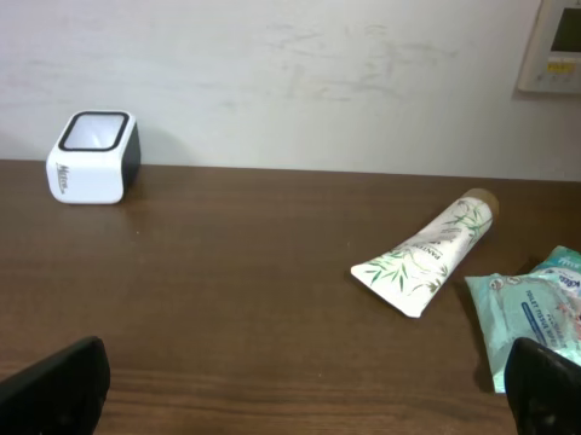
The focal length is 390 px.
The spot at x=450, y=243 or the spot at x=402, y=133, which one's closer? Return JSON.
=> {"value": "spot at x=450, y=243"}
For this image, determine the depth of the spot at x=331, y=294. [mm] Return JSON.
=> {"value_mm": 373}
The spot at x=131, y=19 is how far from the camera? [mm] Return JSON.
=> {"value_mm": 533}
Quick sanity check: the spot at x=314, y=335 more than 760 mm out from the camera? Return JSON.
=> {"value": false}
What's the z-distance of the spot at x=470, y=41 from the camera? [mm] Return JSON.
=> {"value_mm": 536}
